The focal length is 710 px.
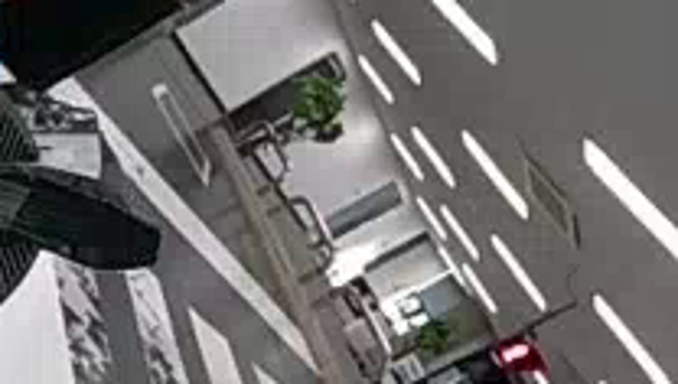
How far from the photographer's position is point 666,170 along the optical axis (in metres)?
4.112

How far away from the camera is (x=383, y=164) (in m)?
8.171

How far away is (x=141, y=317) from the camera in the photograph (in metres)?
3.210

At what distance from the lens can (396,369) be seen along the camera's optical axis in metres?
7.903

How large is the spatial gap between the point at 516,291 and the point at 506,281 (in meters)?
0.145

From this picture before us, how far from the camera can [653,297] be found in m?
5.322

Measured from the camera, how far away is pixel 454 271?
811.8 centimetres

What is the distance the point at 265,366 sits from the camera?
5032 mm

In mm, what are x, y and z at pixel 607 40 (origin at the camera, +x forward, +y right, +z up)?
(3919, 1409, 806)

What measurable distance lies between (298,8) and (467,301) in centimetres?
374.5

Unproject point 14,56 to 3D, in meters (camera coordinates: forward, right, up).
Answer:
(1.924, -0.924, 0.386)

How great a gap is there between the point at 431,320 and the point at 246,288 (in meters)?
2.891

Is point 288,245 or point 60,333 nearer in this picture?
point 60,333

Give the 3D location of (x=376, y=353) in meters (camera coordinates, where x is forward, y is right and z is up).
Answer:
(7.911, 0.387, -1.783)

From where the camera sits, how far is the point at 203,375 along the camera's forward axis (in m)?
3.561

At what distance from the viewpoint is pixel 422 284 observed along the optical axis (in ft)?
26.552

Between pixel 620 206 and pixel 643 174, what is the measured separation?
24.33 inches

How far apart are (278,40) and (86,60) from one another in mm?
5893

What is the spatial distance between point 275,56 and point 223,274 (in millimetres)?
3241
